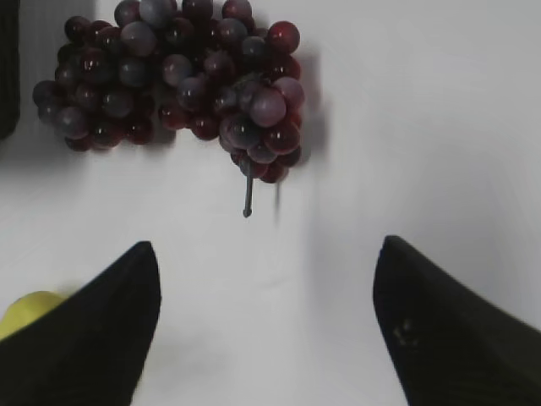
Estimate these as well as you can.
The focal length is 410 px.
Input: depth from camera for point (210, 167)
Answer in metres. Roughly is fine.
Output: ~0.28m
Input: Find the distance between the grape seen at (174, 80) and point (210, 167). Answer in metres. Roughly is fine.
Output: ~0.07m
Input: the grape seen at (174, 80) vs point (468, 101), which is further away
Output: point (468, 101)
